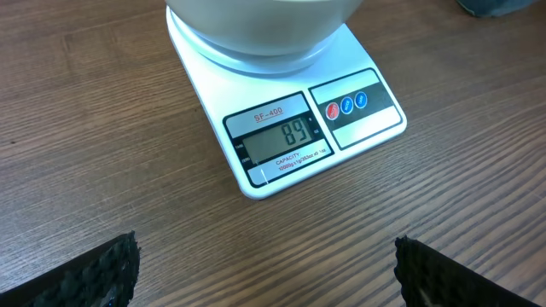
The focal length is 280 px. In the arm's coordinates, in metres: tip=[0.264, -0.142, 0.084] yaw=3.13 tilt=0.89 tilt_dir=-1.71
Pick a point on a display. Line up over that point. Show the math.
Display: at (279, 139)
Spot straight below the gripper: (249, 264)
Offset right in the image ~ 0.017 m
Offset up in the image ~ 0.084 m
Image right, in the arm's axes = (cos(yaw), sin(yaw)) = (cos(3.13), sin(3.13)) = (-1.000, 0.012)
Image up, in the arm's axes = (-sin(yaw), cos(yaw)) = (-0.012, -1.000)
Move = offset right * image right + offset up * image up = 0.017 * (-1.000, 0.012) + 0.084 * (-0.012, -1.000) = (-0.018, -0.084) m
Goal = tip + move = (0.264, -0.142) + (-0.018, -0.084) = (0.246, -0.226) m
Distance to move = sqrt((-0.018)**2 + (-0.084)**2) = 0.086 m
Lined up before the move (within 0.02 m)? 0.086 >= 0.02, so no
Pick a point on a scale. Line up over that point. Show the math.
Scale: at (302, 107)
Spot straight below the gripper: (249, 264)
Offset right in the image ~ 0.035 m
Offset up in the image ~ 0.111 m
Image right, in the arm's axes = (cos(yaw), sin(yaw)) = (cos(3.13), sin(3.13)) = (-1.000, 0.012)
Image up, in the arm's axes = (-sin(yaw), cos(yaw)) = (-0.012, -1.000)
Move = offset right * image right + offset up * image up = 0.035 * (-1.000, 0.012) + 0.111 * (-0.012, -1.000) = (-0.036, -0.111) m
Goal = tip + move = (0.264, -0.142) + (-0.036, -0.111) = (0.228, -0.253) m
Distance to move = sqrt((-0.036)**2 + (-0.111)**2) = 0.117 m
Lined up before the move (within 0.02 m)? 0.117 >= 0.02, so no
